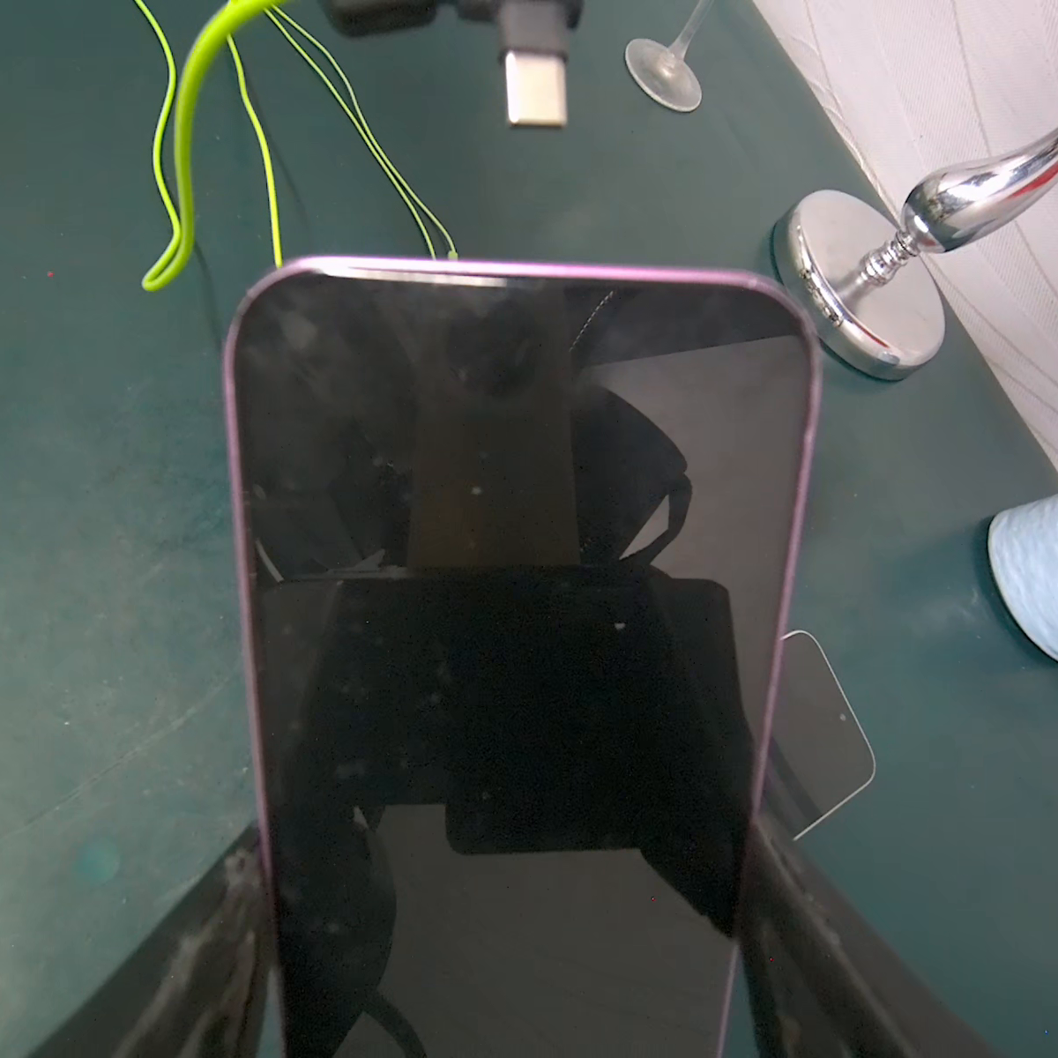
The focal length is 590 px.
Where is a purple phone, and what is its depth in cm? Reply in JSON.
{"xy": [521, 446], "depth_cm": 7.8}
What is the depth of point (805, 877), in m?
0.077
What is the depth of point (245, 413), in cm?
7.5
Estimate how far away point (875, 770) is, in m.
0.307
